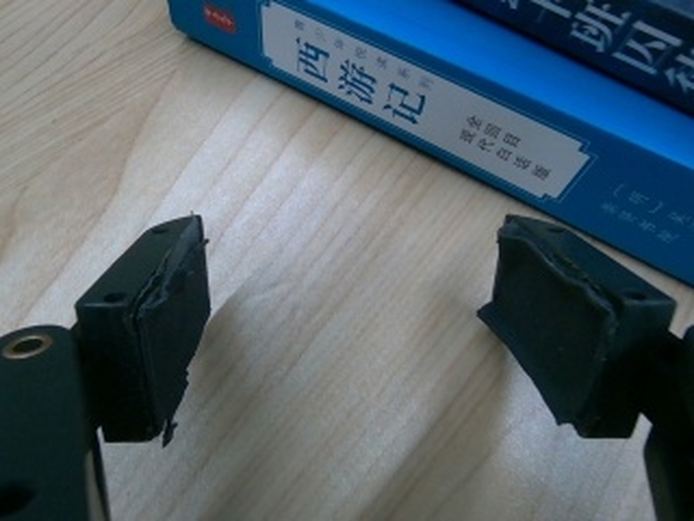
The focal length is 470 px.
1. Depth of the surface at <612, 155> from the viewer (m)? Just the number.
0.098
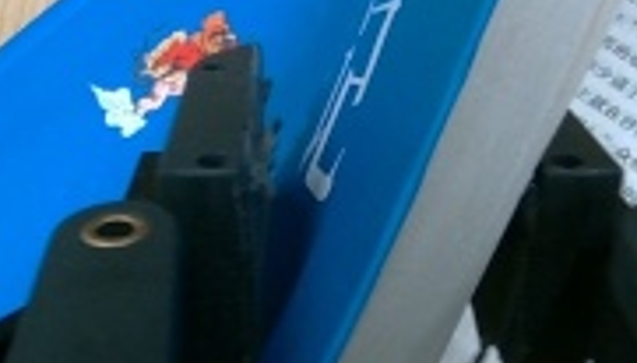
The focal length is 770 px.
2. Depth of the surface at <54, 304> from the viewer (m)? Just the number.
0.064
